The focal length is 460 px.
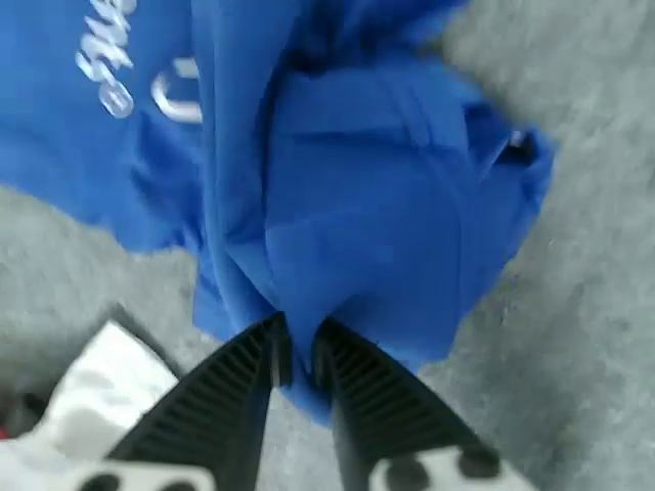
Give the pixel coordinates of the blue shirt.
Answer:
[379,205]

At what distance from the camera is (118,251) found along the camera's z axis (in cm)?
22.8

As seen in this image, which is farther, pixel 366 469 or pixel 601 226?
pixel 601 226

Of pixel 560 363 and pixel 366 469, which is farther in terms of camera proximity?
pixel 560 363

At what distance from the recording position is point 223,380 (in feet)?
0.334

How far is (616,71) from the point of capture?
19.0 centimetres

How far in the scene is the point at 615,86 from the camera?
0.191 meters

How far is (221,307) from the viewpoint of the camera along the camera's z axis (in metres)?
0.224

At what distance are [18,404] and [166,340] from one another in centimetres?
7.6

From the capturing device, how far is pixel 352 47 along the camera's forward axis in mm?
172

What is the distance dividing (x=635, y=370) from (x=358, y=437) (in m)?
0.198

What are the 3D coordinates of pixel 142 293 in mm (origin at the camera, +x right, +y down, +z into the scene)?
(-92, 23, 233)

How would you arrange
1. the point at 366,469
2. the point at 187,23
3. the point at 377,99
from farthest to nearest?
1. the point at 187,23
2. the point at 377,99
3. the point at 366,469

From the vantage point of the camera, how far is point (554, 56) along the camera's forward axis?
0.625ft

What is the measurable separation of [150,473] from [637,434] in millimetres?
247

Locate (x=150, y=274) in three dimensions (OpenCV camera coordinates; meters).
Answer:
(-0.087, 0.014, 0.230)

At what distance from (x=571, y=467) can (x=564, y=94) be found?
0.184m

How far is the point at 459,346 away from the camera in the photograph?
22.6 cm
